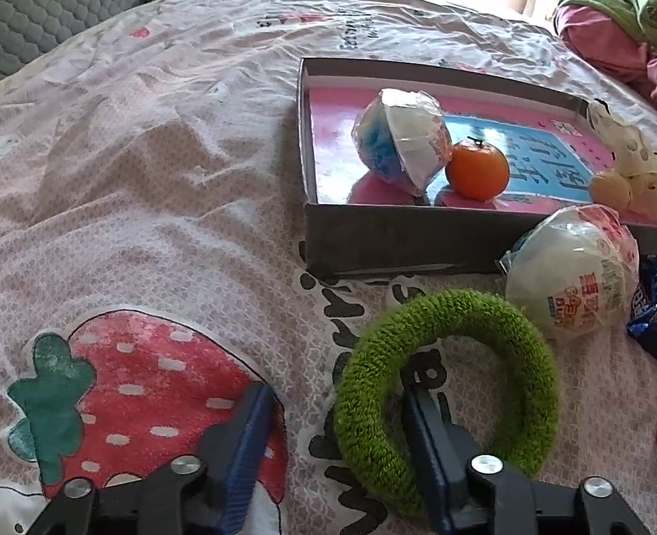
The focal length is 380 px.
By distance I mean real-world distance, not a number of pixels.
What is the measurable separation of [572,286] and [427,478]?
0.085 metres

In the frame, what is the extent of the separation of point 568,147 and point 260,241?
0.287 m

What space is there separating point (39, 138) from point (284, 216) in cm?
24.5

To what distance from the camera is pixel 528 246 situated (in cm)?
12.7

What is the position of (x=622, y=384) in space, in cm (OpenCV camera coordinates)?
(13.0, 4.9, 12.5)

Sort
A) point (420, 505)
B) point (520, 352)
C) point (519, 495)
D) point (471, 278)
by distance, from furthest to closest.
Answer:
point (471, 278)
point (520, 352)
point (420, 505)
point (519, 495)

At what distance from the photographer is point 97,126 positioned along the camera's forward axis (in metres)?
0.234

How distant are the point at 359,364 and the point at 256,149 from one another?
168 mm

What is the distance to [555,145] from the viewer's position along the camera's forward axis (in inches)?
10.94

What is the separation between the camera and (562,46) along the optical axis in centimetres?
62.2

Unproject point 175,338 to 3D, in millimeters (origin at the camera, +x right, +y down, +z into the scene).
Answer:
(-53, 24, 123)

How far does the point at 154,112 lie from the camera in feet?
0.831

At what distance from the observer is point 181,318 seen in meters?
0.131

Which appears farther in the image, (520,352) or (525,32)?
(525,32)

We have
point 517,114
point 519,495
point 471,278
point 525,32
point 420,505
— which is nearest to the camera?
point 519,495

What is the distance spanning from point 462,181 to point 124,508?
20.2 centimetres

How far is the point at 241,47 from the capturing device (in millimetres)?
377

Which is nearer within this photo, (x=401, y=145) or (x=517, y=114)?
(x=401, y=145)

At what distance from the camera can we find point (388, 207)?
143mm

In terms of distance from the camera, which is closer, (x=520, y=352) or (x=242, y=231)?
(x=520, y=352)

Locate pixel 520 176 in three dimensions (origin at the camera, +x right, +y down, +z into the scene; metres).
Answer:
(0.129, -0.064, 0.228)

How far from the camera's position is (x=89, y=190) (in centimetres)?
19.7

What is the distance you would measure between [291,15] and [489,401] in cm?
59.6
